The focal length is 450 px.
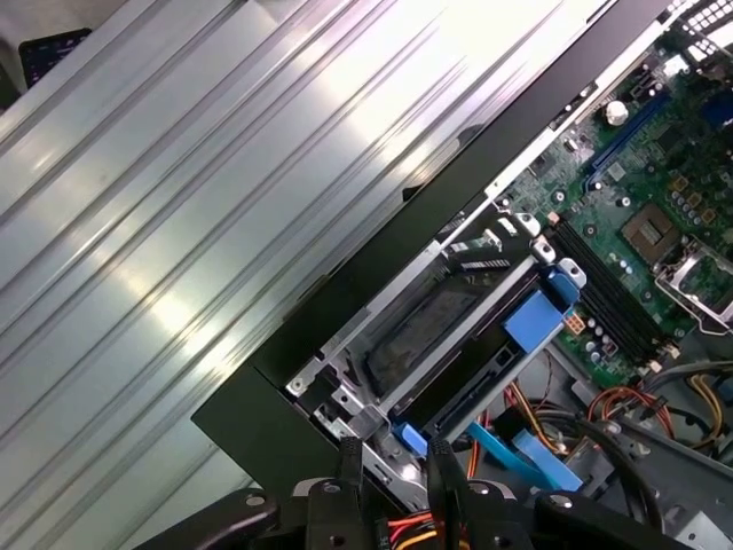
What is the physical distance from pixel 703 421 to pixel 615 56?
0.347 meters

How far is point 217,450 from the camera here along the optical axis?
1.188 ft

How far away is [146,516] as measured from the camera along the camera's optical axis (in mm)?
357

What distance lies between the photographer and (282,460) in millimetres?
196

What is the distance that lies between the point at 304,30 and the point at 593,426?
14.88 inches

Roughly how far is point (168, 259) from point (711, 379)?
0.474 m

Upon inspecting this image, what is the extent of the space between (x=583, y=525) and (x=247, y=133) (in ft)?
1.131

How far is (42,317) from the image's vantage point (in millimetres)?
347

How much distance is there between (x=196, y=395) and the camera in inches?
14.22

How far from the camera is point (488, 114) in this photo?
38.1 centimetres

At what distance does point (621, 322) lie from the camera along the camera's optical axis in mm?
369

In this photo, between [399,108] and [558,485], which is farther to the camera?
[399,108]

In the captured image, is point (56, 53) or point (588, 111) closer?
point (588, 111)

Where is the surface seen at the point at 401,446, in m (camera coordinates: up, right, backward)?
(-0.079, 0.017, -0.217)

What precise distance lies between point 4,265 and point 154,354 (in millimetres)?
131

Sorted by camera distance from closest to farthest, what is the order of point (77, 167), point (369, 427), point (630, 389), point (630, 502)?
point (369, 427) → point (630, 502) → point (77, 167) → point (630, 389)

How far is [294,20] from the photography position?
1.190 ft

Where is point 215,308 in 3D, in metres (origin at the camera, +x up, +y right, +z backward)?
(-0.022, -0.120, -0.361)

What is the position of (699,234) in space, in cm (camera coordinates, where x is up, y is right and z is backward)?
(4.0, 28.3, -38.1)

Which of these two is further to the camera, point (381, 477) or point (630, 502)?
point (630, 502)

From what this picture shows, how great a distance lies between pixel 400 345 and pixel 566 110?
0.575 feet

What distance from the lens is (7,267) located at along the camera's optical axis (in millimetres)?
343

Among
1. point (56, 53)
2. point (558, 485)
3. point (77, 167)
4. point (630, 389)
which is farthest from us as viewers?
point (56, 53)
